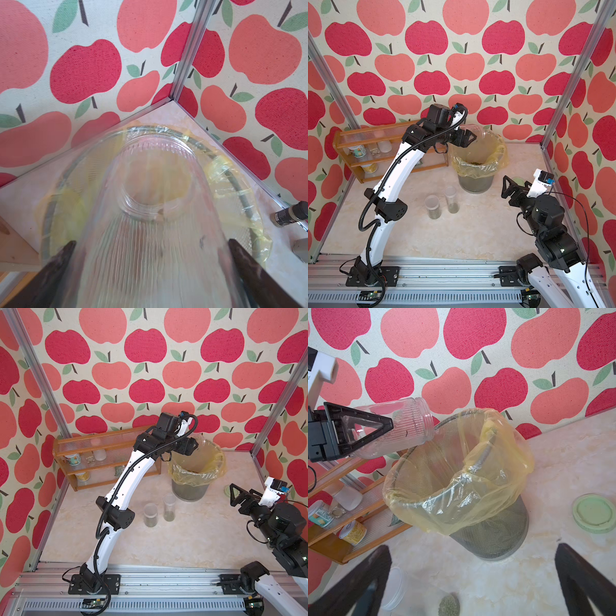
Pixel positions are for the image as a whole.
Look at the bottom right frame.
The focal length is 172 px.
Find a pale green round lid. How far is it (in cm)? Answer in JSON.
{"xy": [595, 513], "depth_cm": 37.3}
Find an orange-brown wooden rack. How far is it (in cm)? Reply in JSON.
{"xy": [329, 545], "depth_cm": 64.9}
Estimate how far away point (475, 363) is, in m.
0.56
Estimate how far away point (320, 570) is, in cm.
69.8
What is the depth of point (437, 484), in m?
0.45
